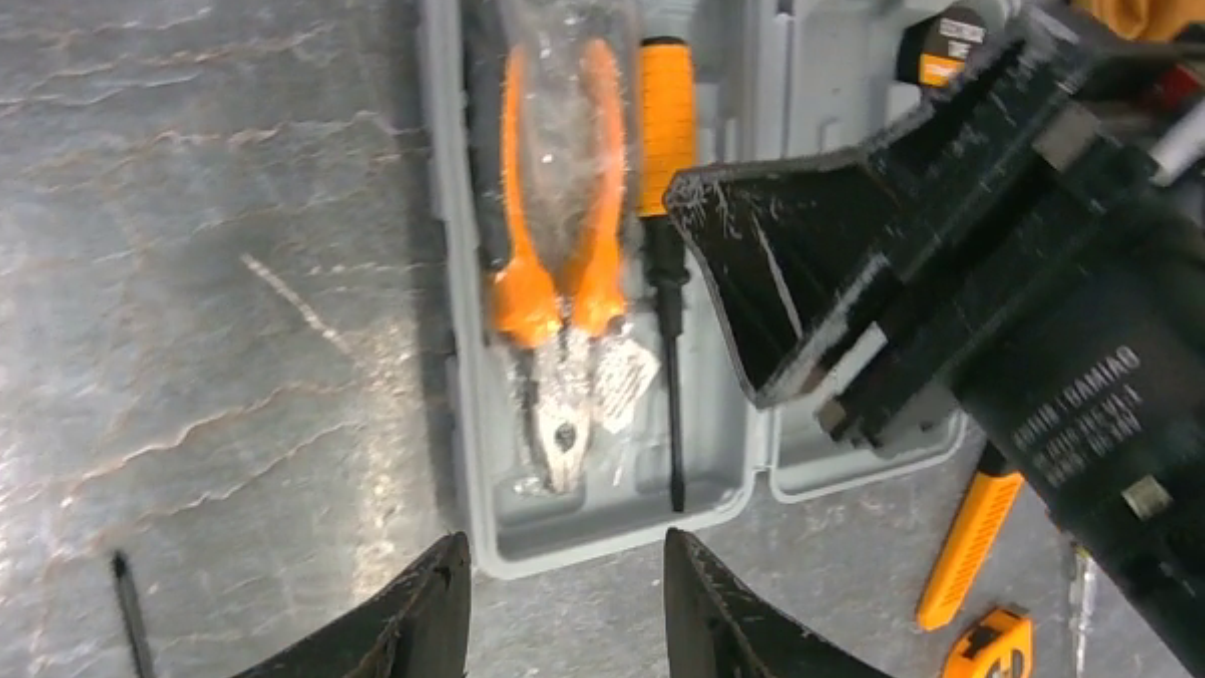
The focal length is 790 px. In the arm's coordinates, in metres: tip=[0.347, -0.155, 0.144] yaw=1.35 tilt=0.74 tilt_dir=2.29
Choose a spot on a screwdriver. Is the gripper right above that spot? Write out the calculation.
Screwdriver: at (668, 123)
Going straight down, the gripper lands at: (379, 412)
Offset right in the image ≈ 0.094 m
Offset up in the image ≈ 0.092 m
Image right, in the arm's axes = (cos(yaw), sin(yaw)) = (cos(1.35), sin(1.35)) = (0.219, 0.976)
Image up, in the arm's axes = (-sin(yaw), cos(yaw)) = (-0.976, 0.219)
Move = offset right * image right + offset up * image up = 0.094 * (0.219, 0.976) + 0.092 * (-0.976, 0.219) = (-0.069, 0.112) m
Goal = tip + move = (0.347, -0.155) + (-0.069, 0.112) = (0.278, -0.043) m
Distance to move = sqrt((-0.069)^2 + 0.112^2) = 0.132 m
Lined up (within 0.02 m)? 0.132 >= 0.02, so no
